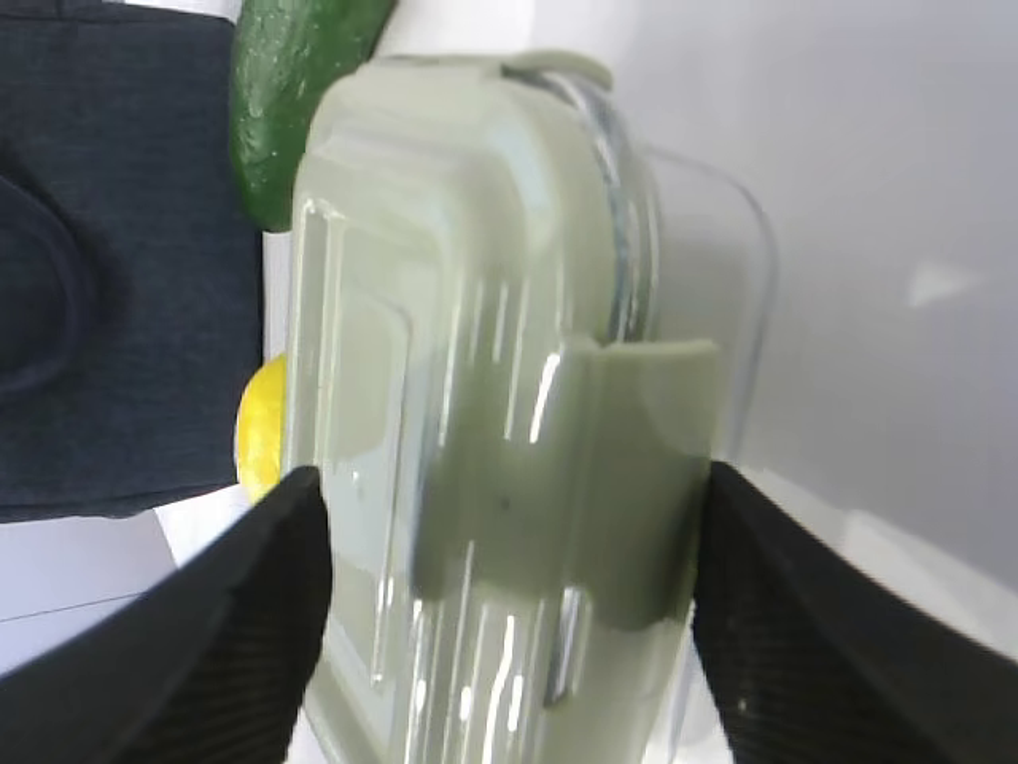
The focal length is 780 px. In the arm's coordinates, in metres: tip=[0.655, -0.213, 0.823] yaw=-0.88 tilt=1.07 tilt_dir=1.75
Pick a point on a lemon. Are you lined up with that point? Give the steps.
Lemon: at (260, 417)
Going straight down, the gripper lands at: (505, 517)
Gap right in the image: about -0.156 m
Gap up in the image: about 0.007 m
Image right, in the arm's axes = (cos(yaw), sin(yaw)) = (cos(-0.88), sin(-0.88)) = (0.637, -0.771)
Image up, in the arm's axes = (-sin(yaw), cos(yaw)) = (0.771, 0.637)
Move = gap right * image right + gap up * image up = -0.156 * (0.637, -0.771) + 0.007 * (0.771, 0.637) = (-0.094, 0.125) m
Target = tip + move = (0.655, -0.213) + (-0.094, 0.125) = (0.561, -0.088) m
Distance to move = sqrt((-0.094)^2 + 0.125^2) = 0.156 m
Lined up (within 0.02 m)? 0.156 >= 0.02, so no
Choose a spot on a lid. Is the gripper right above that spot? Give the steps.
Lid: at (500, 433)
Going straight down, the gripper lands at: (505, 517)
Gap right in the image: about 0.018 m
Gap up in the image: about 0.015 m
Image right, in the arm's axes = (cos(yaw), sin(yaw)) = (cos(-0.88), sin(-0.88)) = (0.637, -0.771)
Image up, in the arm's axes = (-sin(yaw), cos(yaw)) = (0.771, 0.637)
Move = gap right * image right + gap up * image up = 0.018 * (0.637, -0.771) + 0.015 * (0.771, 0.637) = (0.023, -0.004) m
Target = tip + move = (0.655, -0.213) + (0.023, -0.004) = (0.678, -0.217) m
Distance to move = sqrt(0.023^2 + (-0.004)^2) = 0.023 m
Lined up (within 0.02 m)? 0.023 >= 0.02, so no
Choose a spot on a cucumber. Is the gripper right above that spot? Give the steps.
Cucumber: at (295, 46)
Going straight down, the gripper lands at: (505, 517)
Gap right in the image: about -0.149 m
Gap up in the image: about 0.129 m
Image right, in the arm's axes = (cos(yaw), sin(yaw)) = (cos(-0.88), sin(-0.88)) = (0.637, -0.771)
Image up, in the arm's axes = (-sin(yaw), cos(yaw)) = (0.771, 0.637)
Move = gap right * image right + gap up * image up = -0.149 * (0.637, -0.771) + 0.129 * (0.771, 0.637) = (0.005, 0.197) m
Target = tip + move = (0.655, -0.213) + (0.005, 0.197) = (0.660, -0.016) m
Distance to move = sqrt(0.005^2 + 0.197^2) = 0.197 m
Lined up (within 0.02 m)? 0.197 >= 0.02, so no
